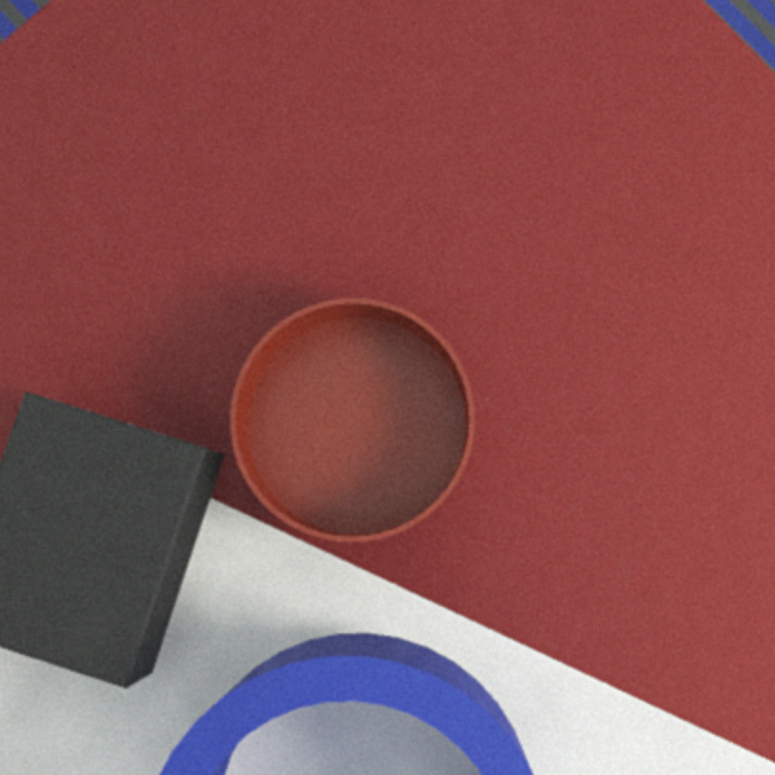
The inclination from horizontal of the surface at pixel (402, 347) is 0°.
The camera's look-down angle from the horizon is 83°.
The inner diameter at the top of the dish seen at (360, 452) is 0.061 metres.
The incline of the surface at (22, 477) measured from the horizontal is 0°.
